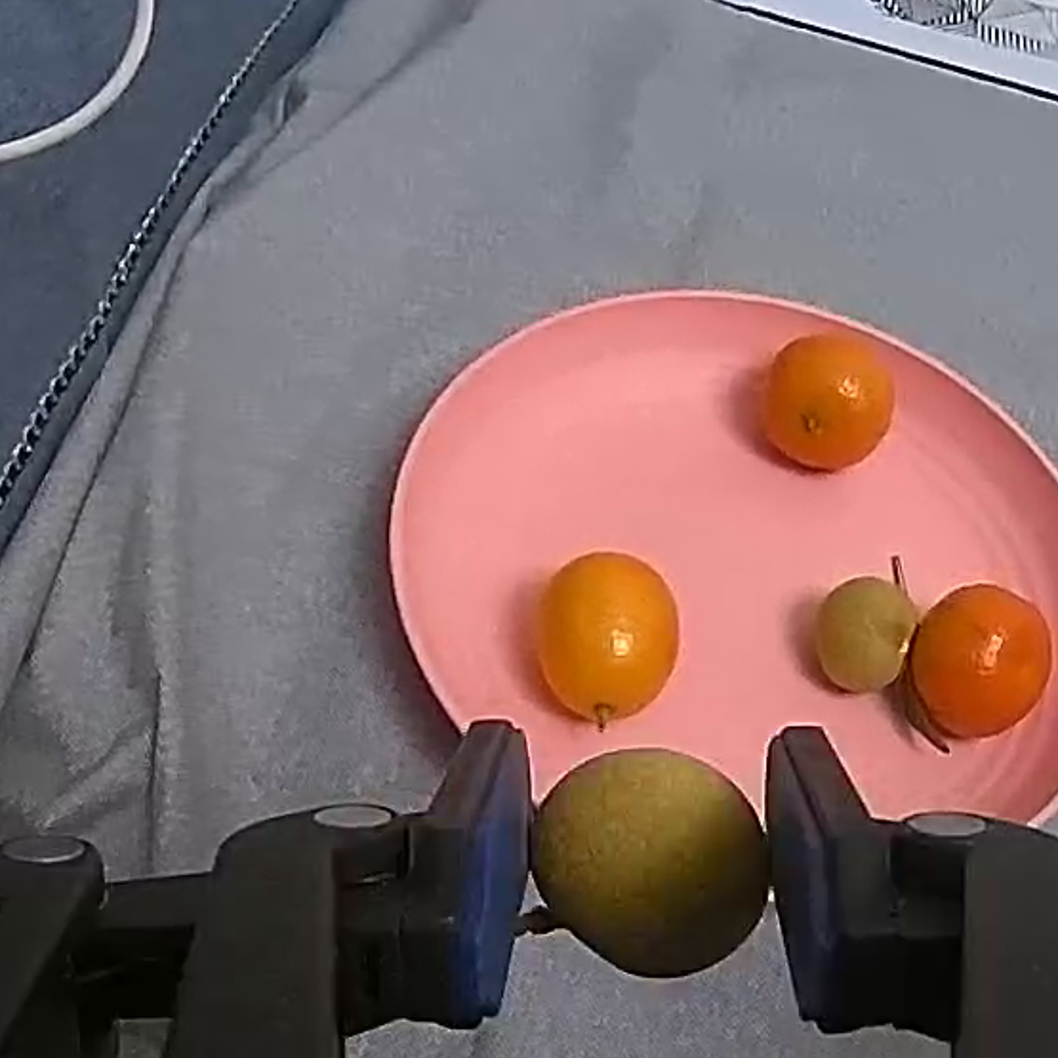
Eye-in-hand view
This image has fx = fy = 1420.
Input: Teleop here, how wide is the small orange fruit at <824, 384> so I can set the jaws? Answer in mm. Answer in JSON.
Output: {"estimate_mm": 37}
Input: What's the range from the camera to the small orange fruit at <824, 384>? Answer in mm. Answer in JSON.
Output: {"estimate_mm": 402}
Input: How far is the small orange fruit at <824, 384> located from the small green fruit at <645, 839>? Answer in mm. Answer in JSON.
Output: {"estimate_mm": 282}
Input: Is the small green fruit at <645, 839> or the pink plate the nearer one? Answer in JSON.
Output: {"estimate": "small green fruit"}
